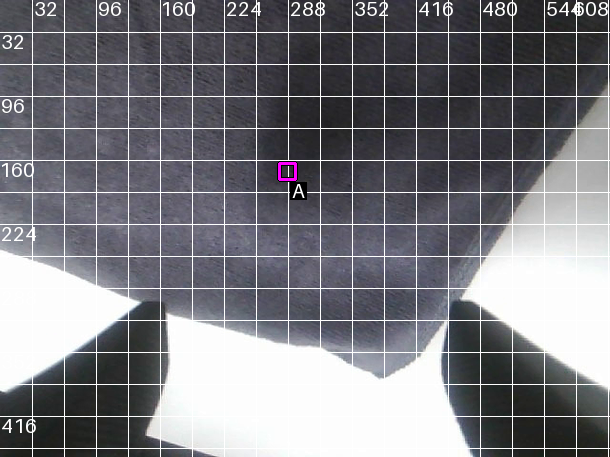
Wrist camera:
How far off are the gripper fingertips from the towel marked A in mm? roughly 59 mm
